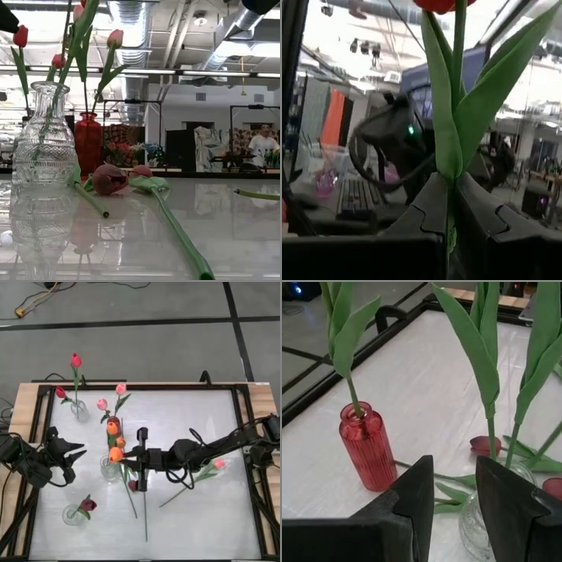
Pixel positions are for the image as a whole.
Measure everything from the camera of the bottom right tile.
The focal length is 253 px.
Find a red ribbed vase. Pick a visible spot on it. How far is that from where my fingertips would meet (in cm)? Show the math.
Where the fingertips would meet: pixel (455, 468), depth ≈ 11.0 cm
Red ribbed vase: pixel (367, 447), depth ≈ 29.1 cm
Ahead = object depth - fingertip depth = 29.1 - 11.0 = 18.1 cm
Right of the fingertips ≈ -8.4 cm
Down from the fingertips ≈ 0.7 cm
Distance = √(ahead² + right² + down²) = √(18.1² + (-8.4)² + 0.7²) = 20.0 cm
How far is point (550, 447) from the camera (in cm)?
39.4
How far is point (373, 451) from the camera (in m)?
0.298
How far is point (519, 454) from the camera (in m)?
0.381
